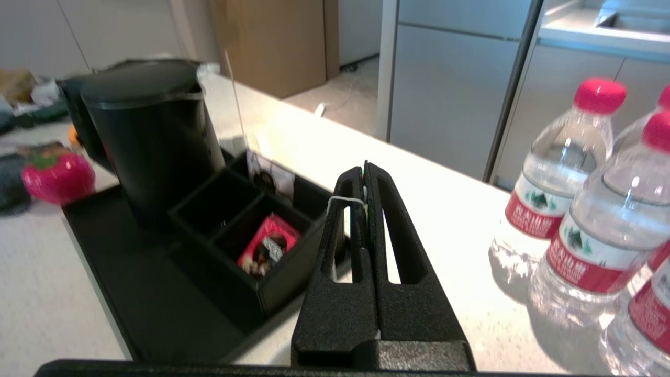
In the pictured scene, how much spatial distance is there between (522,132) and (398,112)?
61.7 centimetres

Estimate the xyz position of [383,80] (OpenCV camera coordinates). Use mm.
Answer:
(254, -578, 1779)

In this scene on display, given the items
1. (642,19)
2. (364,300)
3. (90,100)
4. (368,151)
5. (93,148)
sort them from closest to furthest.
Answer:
(364,300) → (90,100) → (93,148) → (368,151) → (642,19)

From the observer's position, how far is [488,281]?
0.364 m

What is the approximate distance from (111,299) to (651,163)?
0.496 m

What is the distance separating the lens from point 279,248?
347 millimetres

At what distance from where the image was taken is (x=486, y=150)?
1.490 m

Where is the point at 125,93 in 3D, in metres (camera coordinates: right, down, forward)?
(-0.212, -0.097, 0.337)

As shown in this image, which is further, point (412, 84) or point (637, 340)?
point (412, 84)

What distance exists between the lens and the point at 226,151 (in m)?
0.574

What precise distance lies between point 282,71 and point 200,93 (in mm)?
2573

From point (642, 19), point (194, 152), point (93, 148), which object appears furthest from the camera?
point (642, 19)

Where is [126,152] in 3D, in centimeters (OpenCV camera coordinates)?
(-22.8, -4.1, 36.5)

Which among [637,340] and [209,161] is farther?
[209,161]

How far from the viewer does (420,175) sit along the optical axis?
0.523 metres

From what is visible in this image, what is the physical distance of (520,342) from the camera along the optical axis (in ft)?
1.011

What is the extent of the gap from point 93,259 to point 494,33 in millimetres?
1434

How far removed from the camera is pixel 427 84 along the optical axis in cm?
159.0

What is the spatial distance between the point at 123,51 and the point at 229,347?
6.933 feet

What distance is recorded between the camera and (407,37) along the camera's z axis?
1572 millimetres

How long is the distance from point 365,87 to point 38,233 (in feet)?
8.904

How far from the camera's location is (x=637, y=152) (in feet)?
0.763

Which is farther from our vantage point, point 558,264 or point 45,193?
point 45,193
